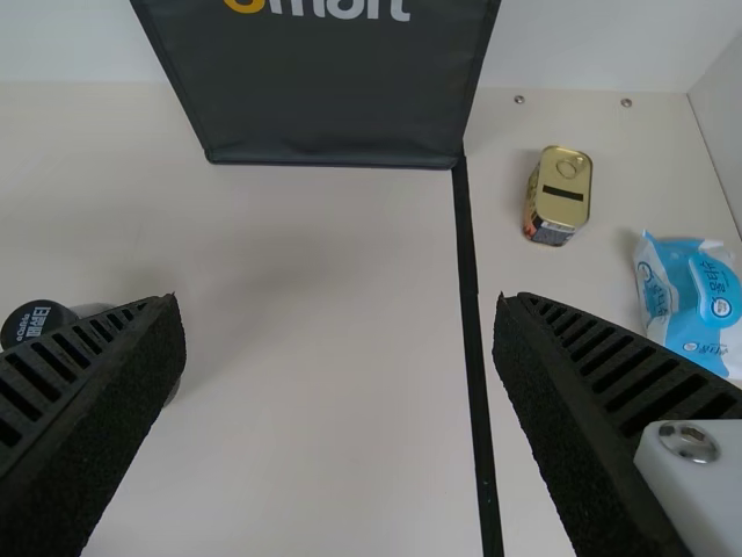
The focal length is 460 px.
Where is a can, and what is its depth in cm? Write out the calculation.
Position in the image: (560, 185)
Edge pixels: (552, 245), (564, 147)
Size in pixels = sqrt((564 - 552)**2 + (245 - 147)**2) = 99 px
Actual size ~ 10.9 cm
Distance from the camera = focal length * actual size / size in pixels = 460 * 10.9 / 99 = 50.6 cm
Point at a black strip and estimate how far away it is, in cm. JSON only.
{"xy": [462, 205], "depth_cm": 51.7}
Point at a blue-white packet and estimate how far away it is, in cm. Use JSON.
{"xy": [686, 279], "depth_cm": 42.2}
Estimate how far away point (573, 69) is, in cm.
56.8
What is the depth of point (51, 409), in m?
0.07
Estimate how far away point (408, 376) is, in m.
0.44
